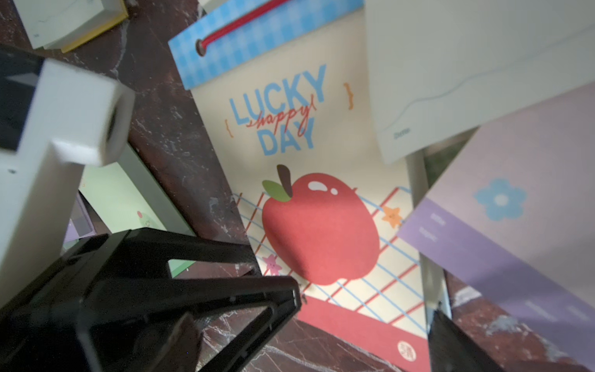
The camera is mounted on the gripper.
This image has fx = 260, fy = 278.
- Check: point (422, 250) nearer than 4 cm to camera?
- no
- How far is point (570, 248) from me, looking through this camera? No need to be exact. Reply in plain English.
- Point (570, 248) appears at a camera distance of 7 cm.
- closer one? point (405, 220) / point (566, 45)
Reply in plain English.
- Between point (405, 220) and point (566, 45), the one closer to the camera is point (566, 45).
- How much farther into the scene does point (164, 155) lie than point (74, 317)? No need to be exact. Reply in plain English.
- Relative to the camera, point (164, 155) is deeper than point (74, 317) by 10 cm.
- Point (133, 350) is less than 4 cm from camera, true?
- no
